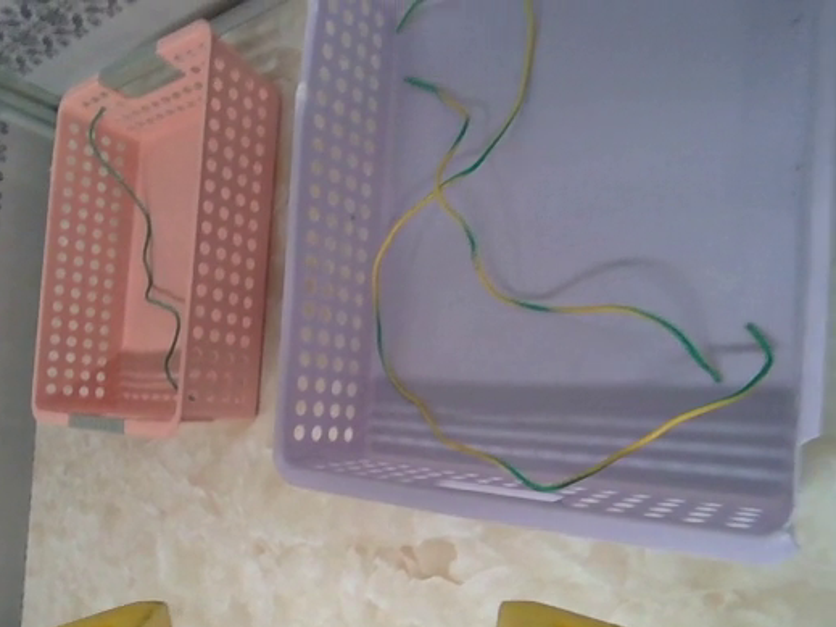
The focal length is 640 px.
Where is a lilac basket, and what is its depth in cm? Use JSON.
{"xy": [661, 178], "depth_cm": 32.4}
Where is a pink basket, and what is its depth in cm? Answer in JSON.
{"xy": [206, 105], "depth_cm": 43.9}
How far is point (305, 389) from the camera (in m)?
0.382
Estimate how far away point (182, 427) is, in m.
0.556
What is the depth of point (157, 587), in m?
0.560
